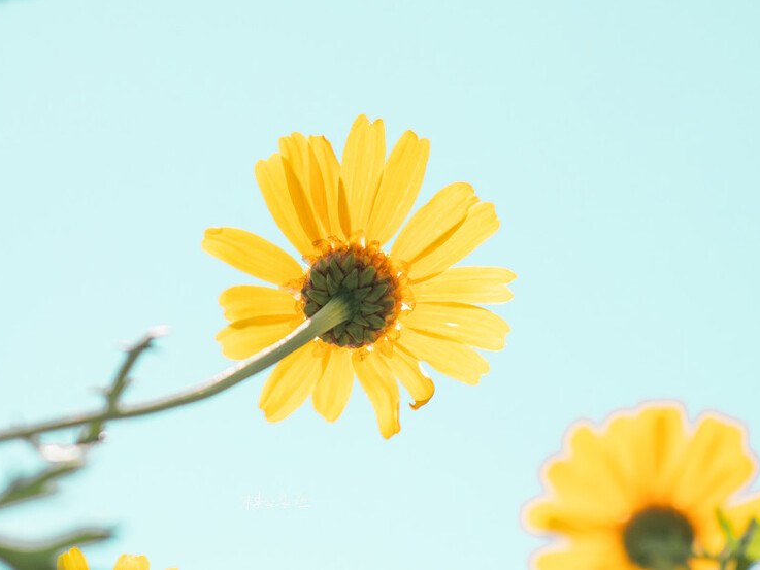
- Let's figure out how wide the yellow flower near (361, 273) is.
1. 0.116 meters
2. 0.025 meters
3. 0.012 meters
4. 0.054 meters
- 4. 0.054 meters
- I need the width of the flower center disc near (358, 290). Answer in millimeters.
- 18 millimeters
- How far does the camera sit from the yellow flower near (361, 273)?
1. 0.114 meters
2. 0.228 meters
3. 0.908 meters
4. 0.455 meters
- 2. 0.228 meters
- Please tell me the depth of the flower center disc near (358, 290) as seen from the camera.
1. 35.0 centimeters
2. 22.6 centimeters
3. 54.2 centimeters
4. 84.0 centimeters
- 2. 22.6 centimeters
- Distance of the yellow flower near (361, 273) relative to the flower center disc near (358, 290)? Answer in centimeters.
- 0.3 centimeters
